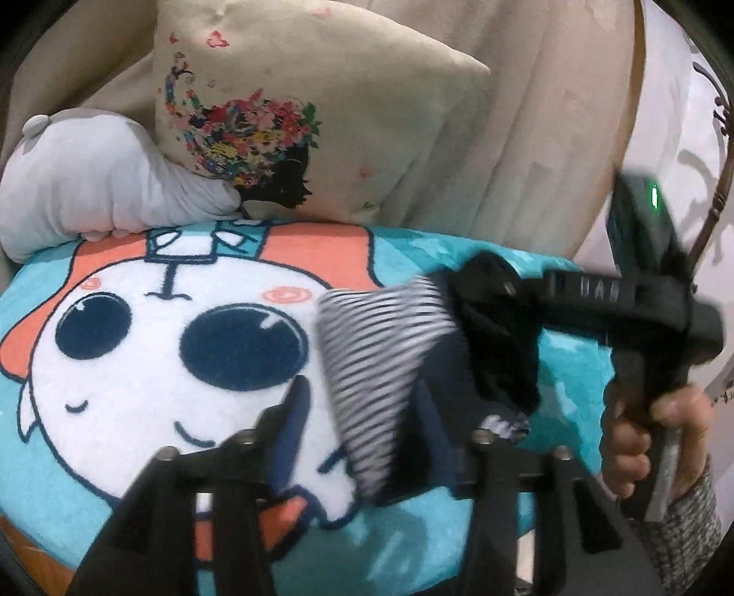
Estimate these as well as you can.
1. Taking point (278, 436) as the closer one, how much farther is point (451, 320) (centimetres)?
8.2 cm
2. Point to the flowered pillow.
(298, 114)
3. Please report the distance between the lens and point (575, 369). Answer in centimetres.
27.2 cm
